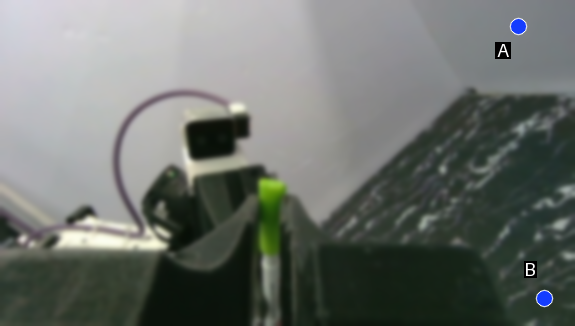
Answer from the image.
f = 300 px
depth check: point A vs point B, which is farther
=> point A
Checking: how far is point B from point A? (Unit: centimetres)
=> 49
